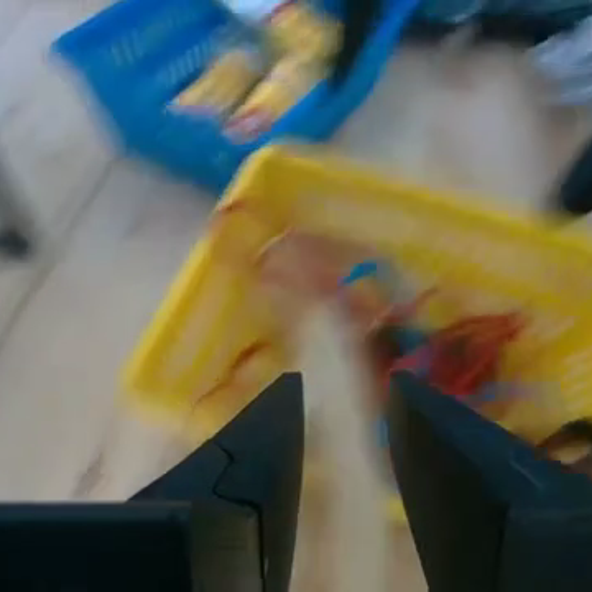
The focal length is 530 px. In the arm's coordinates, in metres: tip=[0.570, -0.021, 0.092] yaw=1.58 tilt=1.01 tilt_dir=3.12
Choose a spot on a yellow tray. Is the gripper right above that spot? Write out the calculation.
Yellow tray: pixel (587, 282)
Where the gripper would land: (316, 521)
Error right in the picture ≈ 0.094 m
Error up in the picture ≈ 0.068 m
Picture right, in the arm's axes = (cos(yaw), sin(yaw)) = (cos(1.58), sin(1.58)) = (-0.009, 1.000)
Picture up, in the arm's axes = (-sin(yaw), cos(yaw)) = (-1.000, -0.009)
Move = error right × picture right + error up × picture up = 0.094 × (-0.009, 1.000) + 0.068 × (-1.000, -0.009) = (-0.069, 0.093) m
New position = tip + move = (0.570, -0.021) + (-0.069, 0.093) = (0.501, 0.072) m
Distance to move = √((-0.069)² + 0.093²) = 0.116 m
Lined up (within 0.02 m)? 0.116 ≥ 0.02, so no
